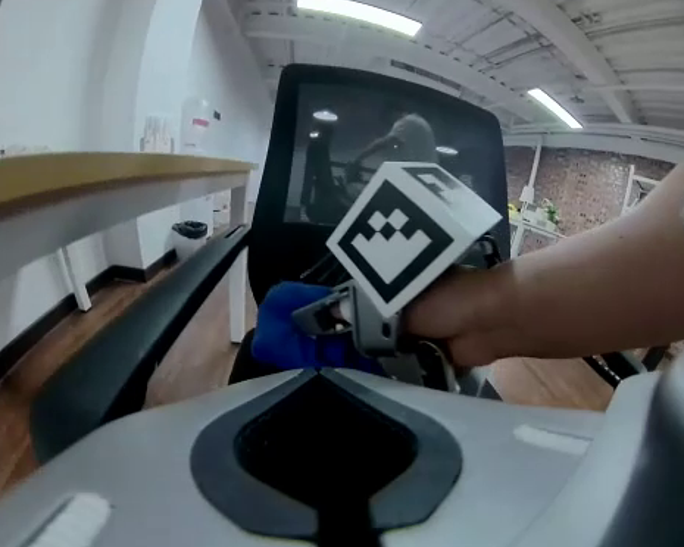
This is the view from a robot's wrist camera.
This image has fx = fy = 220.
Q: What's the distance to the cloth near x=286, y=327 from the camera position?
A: roughly 9 inches
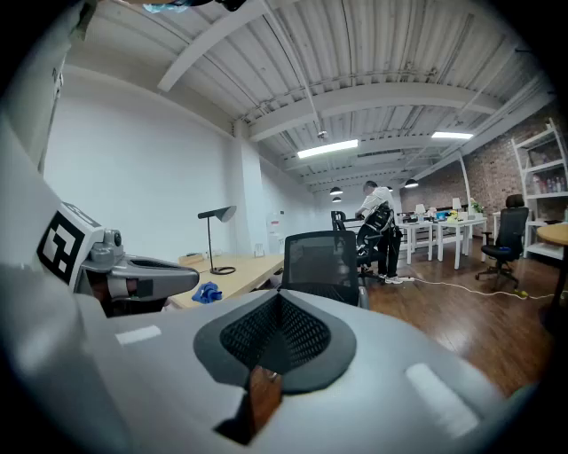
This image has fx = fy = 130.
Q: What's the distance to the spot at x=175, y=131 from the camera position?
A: roughly 46 inches
